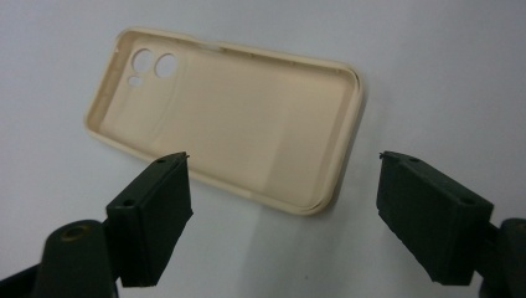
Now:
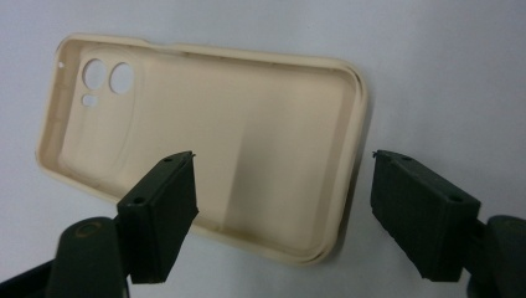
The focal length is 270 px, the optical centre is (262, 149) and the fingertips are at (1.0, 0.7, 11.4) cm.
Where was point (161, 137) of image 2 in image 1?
[194, 114]
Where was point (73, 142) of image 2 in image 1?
[116, 112]
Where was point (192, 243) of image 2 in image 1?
[212, 199]
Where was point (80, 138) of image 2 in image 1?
[122, 110]
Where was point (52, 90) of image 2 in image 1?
[107, 69]
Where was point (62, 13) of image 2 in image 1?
[124, 10]
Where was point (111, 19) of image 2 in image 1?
[164, 18]
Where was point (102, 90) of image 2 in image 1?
[147, 73]
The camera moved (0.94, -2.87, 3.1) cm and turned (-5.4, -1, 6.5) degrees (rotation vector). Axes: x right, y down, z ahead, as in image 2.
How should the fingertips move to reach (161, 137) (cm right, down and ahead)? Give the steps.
Same point in image 1: (194, 114)
Lens distortion: small
Without the rotation = (194, 114) rotated by (5.4, 1, -6.5) degrees = (193, 96)
Disparity in y = 96 - 137 = -41 px
Pixels from centre = 96 - 149 = -53 px
Depth = (focal length * move down - pixels from centre * move ahead) / disparity = (270 * (-2.87) - (-53) * 3.1) / (-41) = (-774.9 - (-164.3)) / (-41) = -610.6 / (-41) = 14.9 cm
Right of the camera = (x - centre x) * depth / focal length = (161 - 262) * 14.9 / 270 = -5.6 cm
Down from the camera = (y - centre y) * depth / focal length = (137 - 149) * 14.9 / 270 = -0.7 cm
Offset = (right, down, depth) - fingertips = (-5.6, -0.7, 14.9) - (1.0, 0.7, 11.4) = (-6.6, -1.4, 3.5) cm
Between the fingers? no
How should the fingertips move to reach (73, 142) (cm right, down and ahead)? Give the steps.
Same point in image 1: (116, 112)
Lens distortion: small
Without the rotation = (116, 112) rotated by (5.4, 1, -6.5) degrees = (115, 103)
Disparity in x = 115 - 73 = 42 px
Pixels from centre = 115 - 262 = -147 px
Depth = (focal length * move right - pixels from centre * move ahead) / disparity = (270 * 0.94 - (-147) * 3.1) / 42 = (253.8 - (-455.7)) / 42 = 709.5 / 42 = 16.9 cm
Right of the camera = (x - centre x) * depth / focal length = (73 - 262) * 16.9 / 270 = -11.8 cm
Down from the camera = (y - centre y) * depth / focal length = (142 - 149) * 16.9 / 270 = -0.4 cm
Offset = (right, down, depth) - fingertips = (-11.8, -0.4, 16.9) - (1.0, 0.7, 11.4) = (-12.8, -1.1, 5.5) cm
Between the fingers? no
